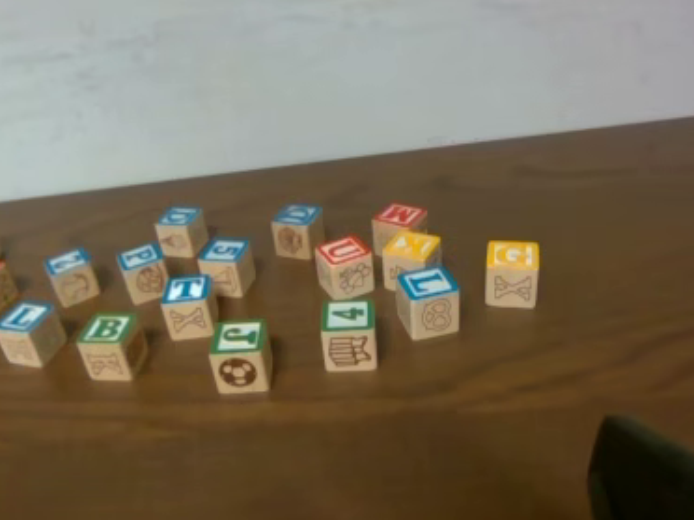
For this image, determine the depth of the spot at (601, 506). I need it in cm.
It's about 9.7 cm away.
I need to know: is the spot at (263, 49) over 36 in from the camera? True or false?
False.
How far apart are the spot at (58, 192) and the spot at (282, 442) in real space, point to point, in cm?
roughly 44.2 cm
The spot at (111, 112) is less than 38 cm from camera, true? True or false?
False.
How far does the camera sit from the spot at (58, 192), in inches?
It's roughly 24.2 in from the lens.
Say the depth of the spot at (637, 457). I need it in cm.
That's 8.7 cm.
